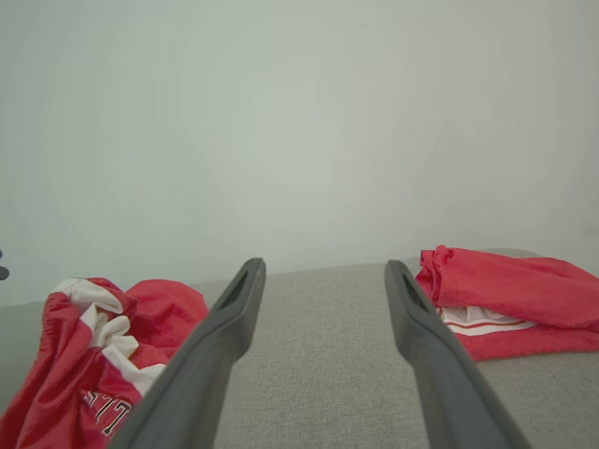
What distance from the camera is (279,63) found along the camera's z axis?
610 millimetres

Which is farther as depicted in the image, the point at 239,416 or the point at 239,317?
the point at 239,416

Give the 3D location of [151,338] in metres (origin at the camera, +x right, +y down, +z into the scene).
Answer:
(-0.143, 0.111, 0.304)

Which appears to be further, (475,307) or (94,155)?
(94,155)

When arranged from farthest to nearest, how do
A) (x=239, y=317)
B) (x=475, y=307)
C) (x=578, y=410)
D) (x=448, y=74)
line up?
(x=448, y=74)
(x=475, y=307)
(x=578, y=410)
(x=239, y=317)

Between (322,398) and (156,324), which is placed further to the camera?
(156,324)

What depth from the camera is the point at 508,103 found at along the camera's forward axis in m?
0.577

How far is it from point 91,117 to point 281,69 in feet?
1.306

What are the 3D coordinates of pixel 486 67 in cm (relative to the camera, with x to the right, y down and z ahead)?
(35.5, -30.0, 56.8)

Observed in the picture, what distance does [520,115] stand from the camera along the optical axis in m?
0.579

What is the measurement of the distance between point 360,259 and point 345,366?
0.431 meters

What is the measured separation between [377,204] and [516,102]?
33.3cm

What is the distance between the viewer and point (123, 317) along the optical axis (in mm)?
277

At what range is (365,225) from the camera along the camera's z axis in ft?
2.180

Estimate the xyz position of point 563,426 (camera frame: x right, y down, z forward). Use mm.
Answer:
(181, 138, 179)

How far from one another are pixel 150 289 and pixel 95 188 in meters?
0.481

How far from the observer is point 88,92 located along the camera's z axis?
661 mm

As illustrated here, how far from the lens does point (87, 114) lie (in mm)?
670

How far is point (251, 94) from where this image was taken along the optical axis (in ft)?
2.061

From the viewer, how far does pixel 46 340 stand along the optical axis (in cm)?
23.5

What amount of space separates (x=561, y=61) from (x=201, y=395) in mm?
791

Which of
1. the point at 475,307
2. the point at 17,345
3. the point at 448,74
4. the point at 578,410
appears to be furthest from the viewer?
the point at 448,74

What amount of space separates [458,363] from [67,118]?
831 millimetres
